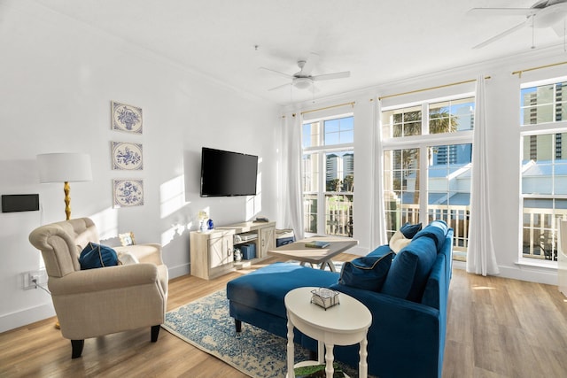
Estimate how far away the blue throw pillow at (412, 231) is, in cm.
331.1
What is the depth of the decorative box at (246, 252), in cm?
461.3
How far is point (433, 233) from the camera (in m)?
2.467
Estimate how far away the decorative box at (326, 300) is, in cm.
149.2
